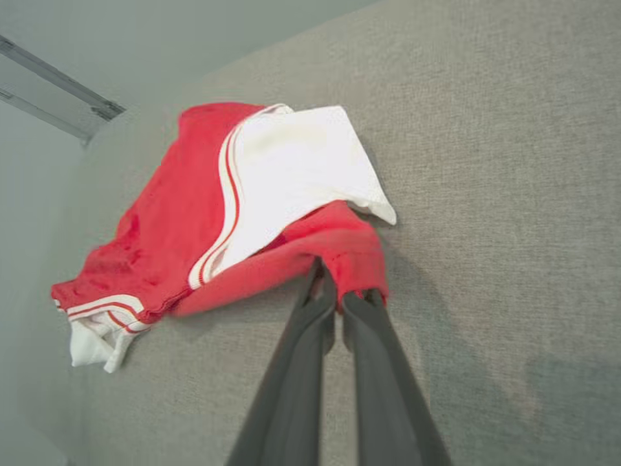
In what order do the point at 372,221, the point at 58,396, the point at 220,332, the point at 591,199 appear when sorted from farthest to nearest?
the point at 58,396 → the point at 220,332 → the point at 372,221 → the point at 591,199

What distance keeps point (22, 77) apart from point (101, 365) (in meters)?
0.940

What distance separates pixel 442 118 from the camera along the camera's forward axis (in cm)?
20.3

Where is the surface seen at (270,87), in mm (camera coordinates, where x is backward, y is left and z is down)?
(-317, 39, -145)

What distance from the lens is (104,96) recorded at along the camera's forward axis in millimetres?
972

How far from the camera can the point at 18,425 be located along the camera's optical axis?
41.7cm

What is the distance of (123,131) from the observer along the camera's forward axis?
48.0 centimetres

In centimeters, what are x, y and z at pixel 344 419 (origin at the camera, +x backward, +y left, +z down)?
(-18.1, -2.0, 10.6)

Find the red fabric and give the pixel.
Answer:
(339, 259)

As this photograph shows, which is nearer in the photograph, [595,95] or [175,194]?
[595,95]

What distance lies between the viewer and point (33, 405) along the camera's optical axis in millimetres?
402

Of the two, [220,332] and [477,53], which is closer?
[477,53]

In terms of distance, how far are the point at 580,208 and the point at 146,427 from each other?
34.8cm

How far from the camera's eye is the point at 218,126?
0.822 ft

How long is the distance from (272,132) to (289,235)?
71mm

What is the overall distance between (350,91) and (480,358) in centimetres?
21.1

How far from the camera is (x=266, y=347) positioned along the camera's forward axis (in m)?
0.221

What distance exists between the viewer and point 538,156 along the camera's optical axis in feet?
0.545
